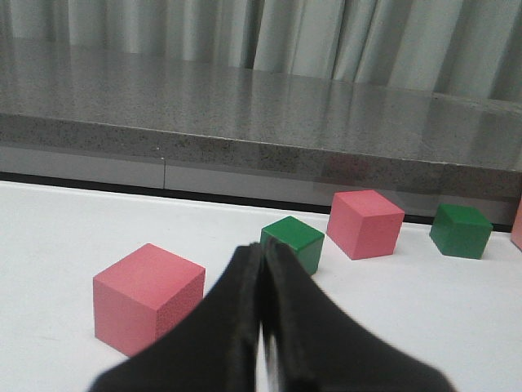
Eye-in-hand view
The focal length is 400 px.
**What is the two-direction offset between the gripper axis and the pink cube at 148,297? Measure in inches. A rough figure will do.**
left by 3 inches; down by 4 inches

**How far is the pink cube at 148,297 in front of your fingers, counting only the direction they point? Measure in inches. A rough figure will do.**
6 inches

